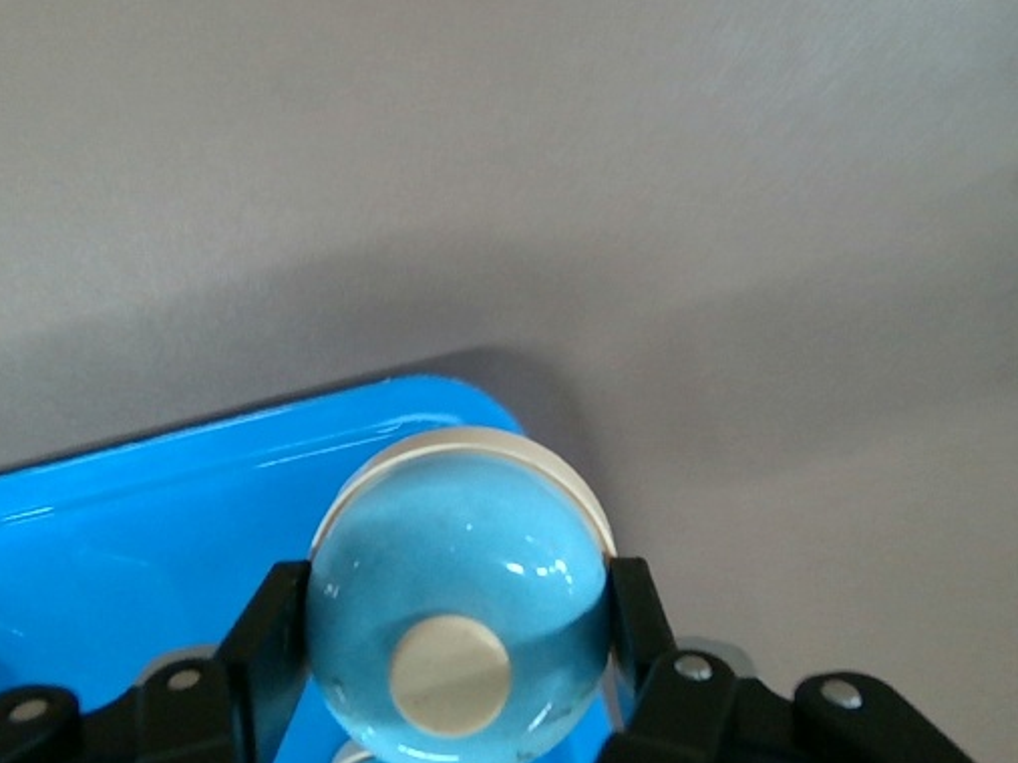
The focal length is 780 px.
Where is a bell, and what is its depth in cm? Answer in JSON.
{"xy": [455, 596], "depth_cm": 13.0}
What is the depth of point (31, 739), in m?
0.098
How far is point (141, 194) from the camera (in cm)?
27.8
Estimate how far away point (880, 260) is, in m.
0.254
